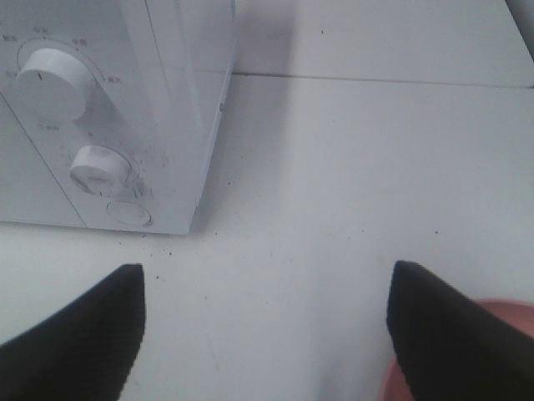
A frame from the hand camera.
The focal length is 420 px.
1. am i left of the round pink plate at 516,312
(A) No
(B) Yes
B
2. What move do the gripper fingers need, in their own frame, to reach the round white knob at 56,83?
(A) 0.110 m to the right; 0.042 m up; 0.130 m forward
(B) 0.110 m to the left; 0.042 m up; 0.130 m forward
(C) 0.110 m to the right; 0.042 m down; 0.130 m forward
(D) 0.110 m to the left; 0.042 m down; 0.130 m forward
B
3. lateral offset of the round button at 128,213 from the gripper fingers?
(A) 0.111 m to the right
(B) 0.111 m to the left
B
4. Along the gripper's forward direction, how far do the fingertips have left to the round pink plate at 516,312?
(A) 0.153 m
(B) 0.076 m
A
